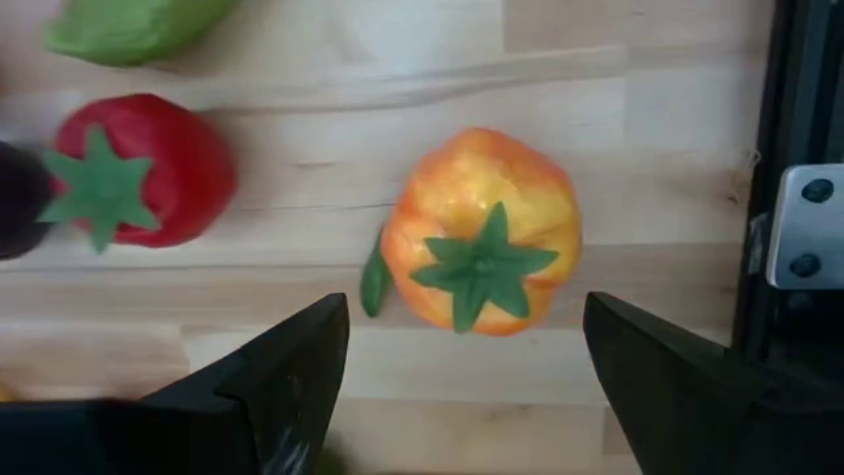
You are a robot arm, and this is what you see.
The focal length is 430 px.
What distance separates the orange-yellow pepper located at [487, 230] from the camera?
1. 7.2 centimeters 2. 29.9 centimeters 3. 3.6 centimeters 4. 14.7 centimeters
4
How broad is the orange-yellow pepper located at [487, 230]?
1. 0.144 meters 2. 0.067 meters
2
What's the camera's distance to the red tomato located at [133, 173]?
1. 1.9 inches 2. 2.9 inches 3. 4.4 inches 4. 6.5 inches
4
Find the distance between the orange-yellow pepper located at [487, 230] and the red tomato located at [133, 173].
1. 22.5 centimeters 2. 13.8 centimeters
2
